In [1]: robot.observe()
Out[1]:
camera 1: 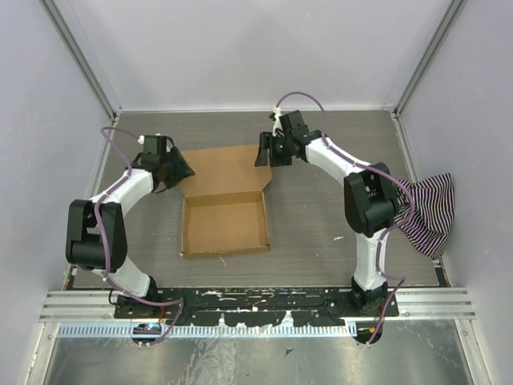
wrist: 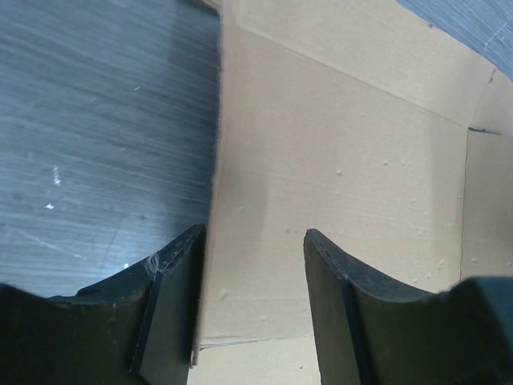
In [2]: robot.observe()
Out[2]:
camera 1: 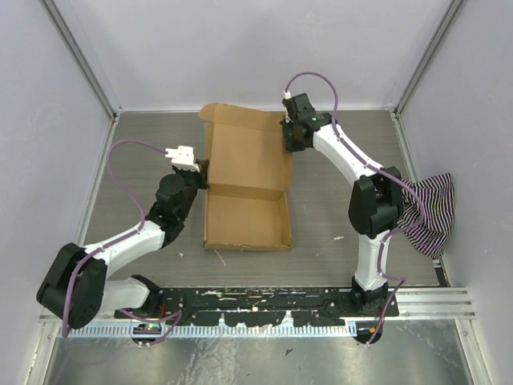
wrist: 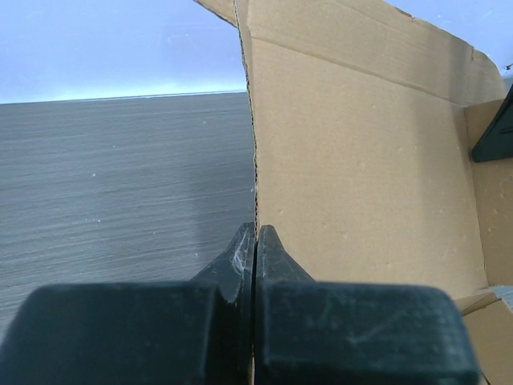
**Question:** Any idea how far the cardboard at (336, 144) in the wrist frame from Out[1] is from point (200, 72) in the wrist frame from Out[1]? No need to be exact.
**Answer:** ~11 centimeters

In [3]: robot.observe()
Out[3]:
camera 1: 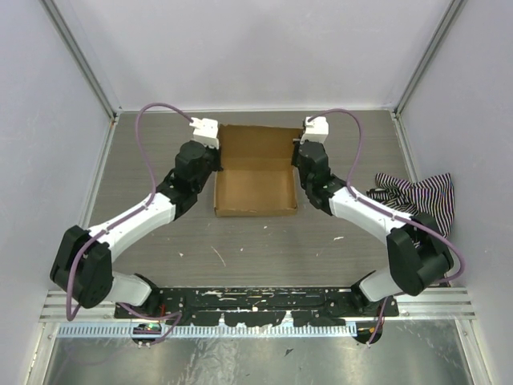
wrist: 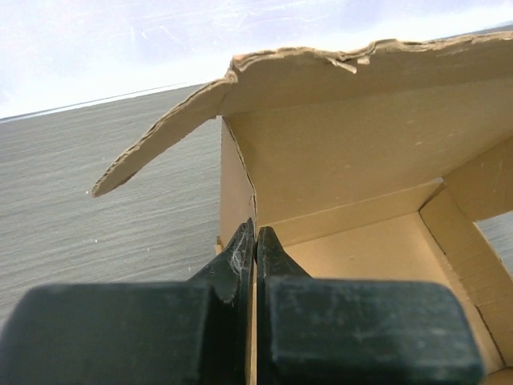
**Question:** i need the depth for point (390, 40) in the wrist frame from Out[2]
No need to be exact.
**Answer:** ~24 centimeters

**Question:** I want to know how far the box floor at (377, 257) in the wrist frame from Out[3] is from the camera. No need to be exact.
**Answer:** ~36 centimeters

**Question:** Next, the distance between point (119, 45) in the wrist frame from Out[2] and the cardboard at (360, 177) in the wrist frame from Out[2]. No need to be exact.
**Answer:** ~41 centimeters

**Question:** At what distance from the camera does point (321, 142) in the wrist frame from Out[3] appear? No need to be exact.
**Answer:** ~18 centimeters

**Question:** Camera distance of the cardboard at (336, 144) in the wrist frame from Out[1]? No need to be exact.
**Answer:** ~23 centimeters

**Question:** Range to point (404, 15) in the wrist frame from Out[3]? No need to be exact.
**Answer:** ~51 centimeters

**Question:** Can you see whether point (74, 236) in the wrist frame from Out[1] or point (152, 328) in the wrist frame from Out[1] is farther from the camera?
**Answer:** point (74, 236) in the wrist frame from Out[1]

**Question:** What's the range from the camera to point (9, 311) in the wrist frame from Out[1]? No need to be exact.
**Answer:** ~4 centimeters

